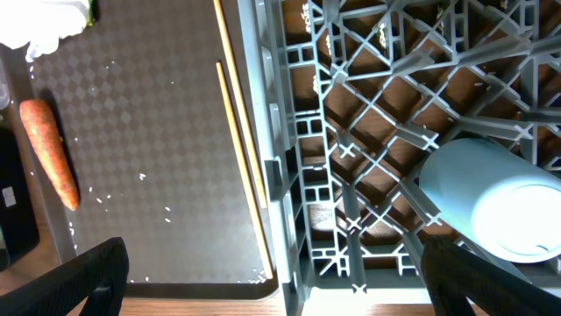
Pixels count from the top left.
quick check: the point at (334,19) or the point at (454,262) closer to cam? the point at (454,262)
Depth of the point at (536,163) from the viewer, in mm? A rough figure will do. Write numbers in words. two hundred forty millimetres
Compared with the point at (57,183), is the point at (423,158) closer to the camera? (yes/no) yes
Estimate the distance that separates the point at (536,163) and the point at (408,149). Answer in mm. A rough figure will do. Write numbers in words. one hundred one millimetres
Give me the range from the camera to the point at (408,149). Answer in mm. A rough figure will do. Write numbers in words. two hundred sixty-eight millimetres
How far apart, point to point, are the point at (454,262) and the point at (57,183), in mm? A rough figure will do. Write numbers in words. four hundred one millimetres
Please tell me the depth of the point at (362,196) as seen from the camera. Answer in mm. A rough figure will do. Write numbers in words. two hundred eighty-six millimetres
